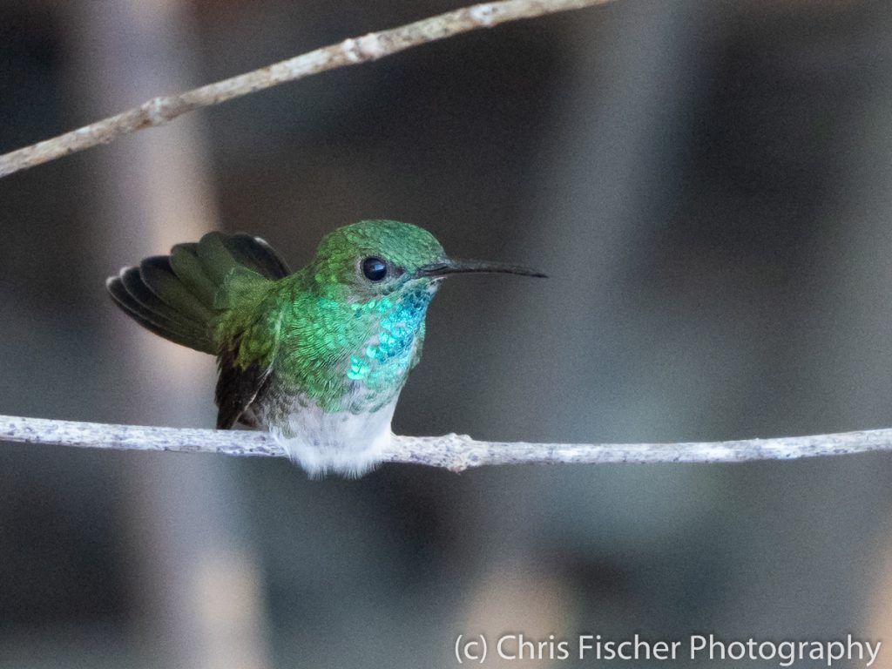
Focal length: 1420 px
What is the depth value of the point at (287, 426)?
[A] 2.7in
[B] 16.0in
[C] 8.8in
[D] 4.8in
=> C
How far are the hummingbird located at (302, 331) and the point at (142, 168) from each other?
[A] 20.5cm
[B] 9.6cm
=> B
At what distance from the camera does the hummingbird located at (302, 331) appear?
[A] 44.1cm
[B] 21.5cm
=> B
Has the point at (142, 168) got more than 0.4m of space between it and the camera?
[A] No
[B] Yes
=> A
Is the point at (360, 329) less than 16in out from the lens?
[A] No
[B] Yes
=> B
